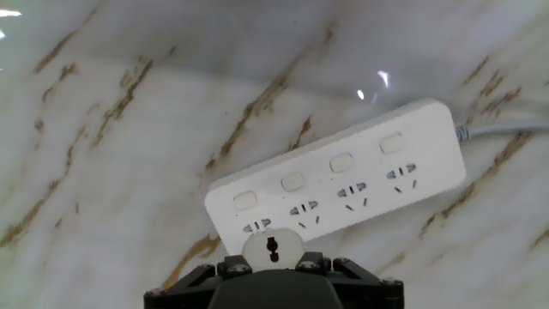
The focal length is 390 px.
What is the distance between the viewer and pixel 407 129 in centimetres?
30.3

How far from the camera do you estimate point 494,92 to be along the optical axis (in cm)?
32.6

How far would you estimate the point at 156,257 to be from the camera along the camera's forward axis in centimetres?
36.5

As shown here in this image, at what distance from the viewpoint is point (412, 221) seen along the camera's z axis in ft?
1.185

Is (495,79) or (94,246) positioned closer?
(495,79)

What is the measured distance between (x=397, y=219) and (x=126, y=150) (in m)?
0.250

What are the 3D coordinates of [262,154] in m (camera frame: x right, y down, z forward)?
(-0.014, -0.005, 0.337)

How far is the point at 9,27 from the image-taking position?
0.976ft

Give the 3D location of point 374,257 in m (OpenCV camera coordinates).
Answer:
(0.092, 0.093, 0.372)

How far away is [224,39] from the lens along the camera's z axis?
30.6cm

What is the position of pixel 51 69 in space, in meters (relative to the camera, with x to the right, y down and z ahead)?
(-0.180, -0.072, 0.309)

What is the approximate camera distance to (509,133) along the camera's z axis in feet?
1.109

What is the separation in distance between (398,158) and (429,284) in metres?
0.153

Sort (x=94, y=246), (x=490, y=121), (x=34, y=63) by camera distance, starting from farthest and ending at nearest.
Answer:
(x=94, y=246) → (x=490, y=121) → (x=34, y=63)

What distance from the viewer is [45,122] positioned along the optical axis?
0.323 m

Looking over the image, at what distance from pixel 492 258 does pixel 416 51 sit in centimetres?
21.6

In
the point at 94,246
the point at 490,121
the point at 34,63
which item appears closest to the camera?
the point at 34,63

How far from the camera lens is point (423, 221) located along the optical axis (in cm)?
36.2

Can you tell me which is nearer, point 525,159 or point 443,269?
point 525,159

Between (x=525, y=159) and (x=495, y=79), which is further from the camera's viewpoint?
(x=525, y=159)

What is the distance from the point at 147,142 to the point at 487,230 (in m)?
0.322

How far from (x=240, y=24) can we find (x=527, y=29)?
0.230 m

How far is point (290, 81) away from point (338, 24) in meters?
0.058
